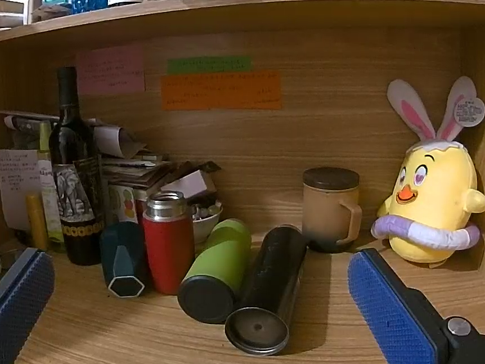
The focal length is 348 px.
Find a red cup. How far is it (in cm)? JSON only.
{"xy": [168, 242], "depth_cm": 40.2}
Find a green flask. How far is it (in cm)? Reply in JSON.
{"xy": [216, 269], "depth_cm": 36.4}
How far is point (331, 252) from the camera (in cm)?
49.4
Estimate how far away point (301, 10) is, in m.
0.36
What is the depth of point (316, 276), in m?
0.44
